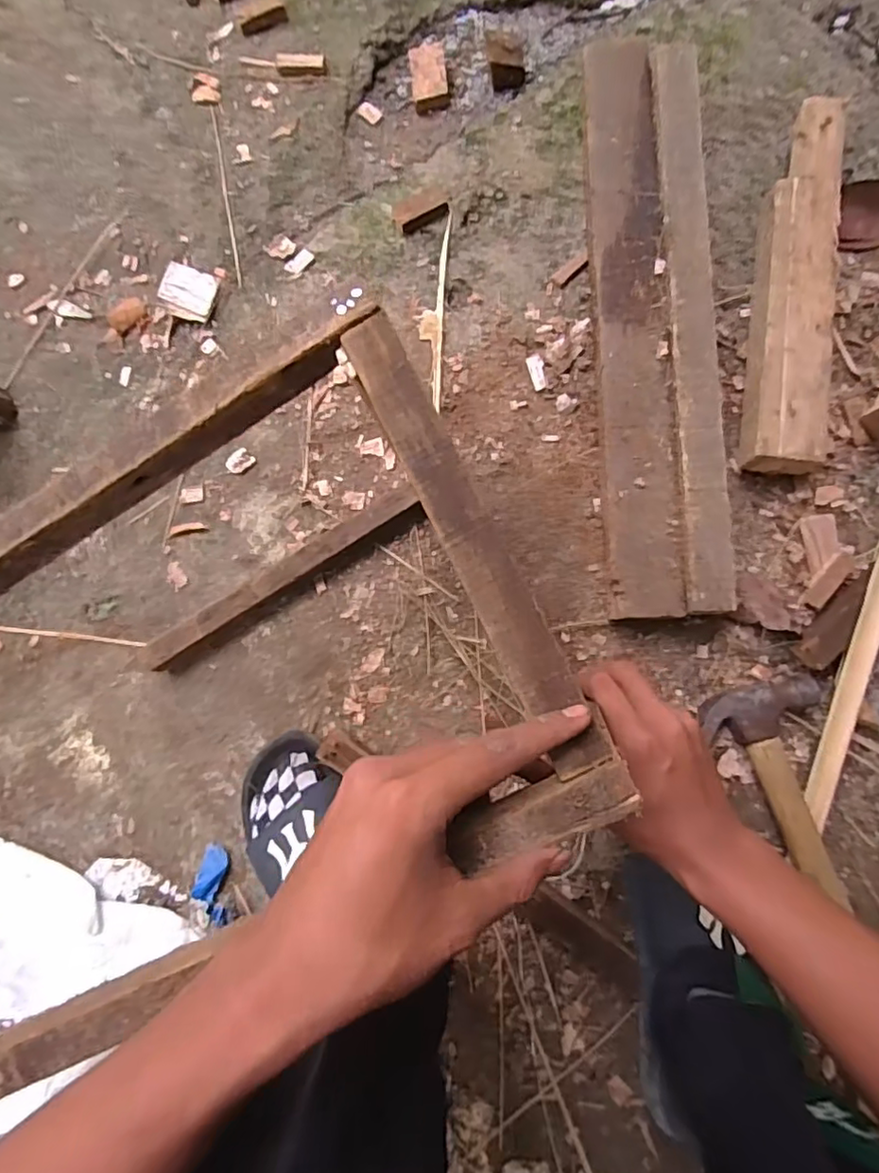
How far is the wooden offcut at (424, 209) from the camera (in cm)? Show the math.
Endpoints: (394, 223), (447, 196)
Physical size ~ 6.3 cm
Size in pixels = sqrt((447 - 394)**2 + (223 - 196)**2) = 59 px
Focal length ~ 590 px
Distance = focal length * physical size / size in pixels = 590 * 6.3 / 59 = 63.0 cm
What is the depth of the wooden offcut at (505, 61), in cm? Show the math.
Endpoints: (499, 30), (505, 92)
Physical size ~ 7.0 cm
Size in pixels = sqrt((505 - 499)**2 + (92 - 30)**2) = 62 px
Distance = focal length * physical size / size in pixels = 590 * 7.0 / 62 = 66.6 cm
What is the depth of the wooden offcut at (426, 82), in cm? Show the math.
Endpoints: (423, 42), (431, 111)
Physical size ~ 7.9 cm
Size in pixels = sqrt((431 - 423)**2 + (111 - 42)**2) = 69 px
Distance = focal length * physical size / size in pixels = 590 * 7.9 / 69 = 67.6 cm
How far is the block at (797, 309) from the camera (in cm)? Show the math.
Endpoints: (804, 100), (783, 473)
Physical size ~ 34.8 cm
Size in pixels = sqrt((804 - 783)**2 + (473 - 100)**2) = 374 px
Distance = focal length * physical size / size in pixels = 590 * 34.8 / 374 = 54.9 cm
